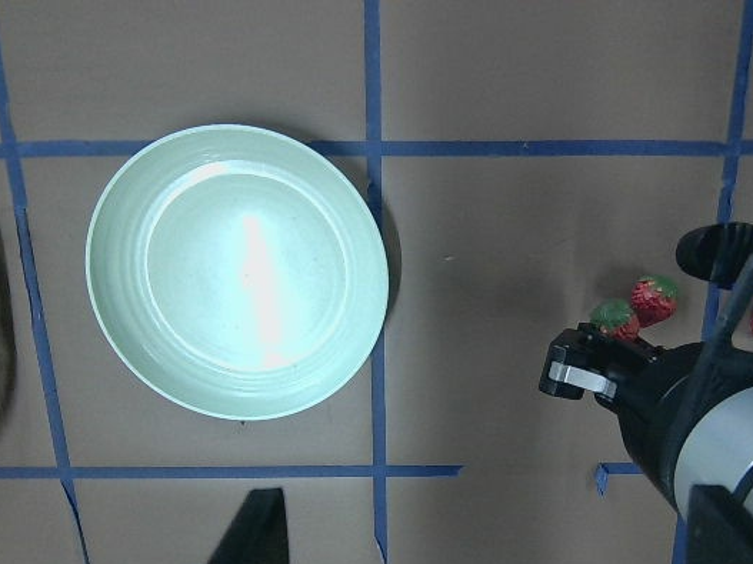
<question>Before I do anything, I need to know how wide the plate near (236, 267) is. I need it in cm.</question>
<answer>19.5 cm</answer>
